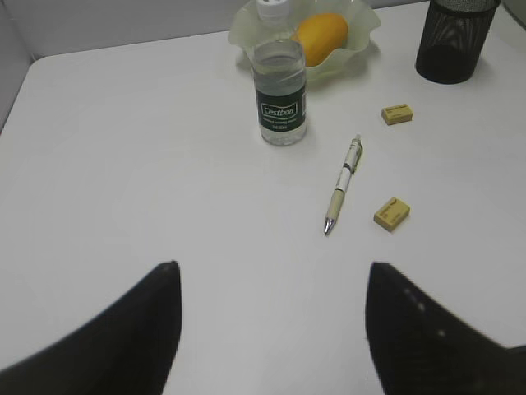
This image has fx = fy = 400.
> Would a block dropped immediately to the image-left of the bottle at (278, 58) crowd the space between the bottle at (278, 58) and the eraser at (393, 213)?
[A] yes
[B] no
B
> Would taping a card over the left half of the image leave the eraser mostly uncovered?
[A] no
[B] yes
B
